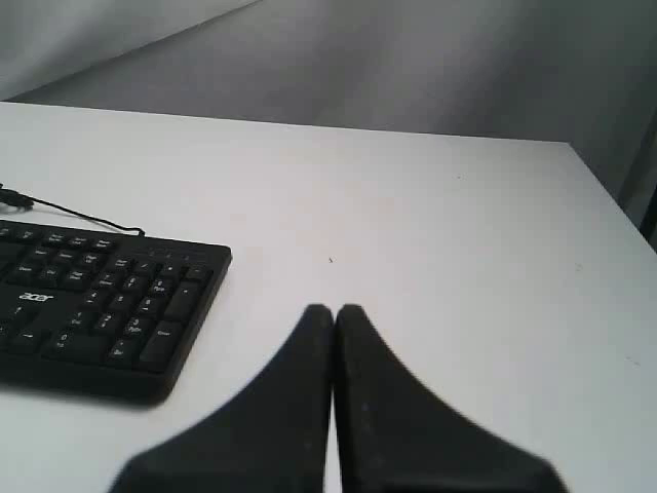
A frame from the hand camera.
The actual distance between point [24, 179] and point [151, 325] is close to 0.30 m.
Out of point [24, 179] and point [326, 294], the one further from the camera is point [24, 179].
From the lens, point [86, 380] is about 0.30 m away.
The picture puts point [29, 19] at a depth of 0.84 m.
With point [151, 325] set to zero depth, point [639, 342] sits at 0.05 m.
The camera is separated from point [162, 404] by 0.31 m.
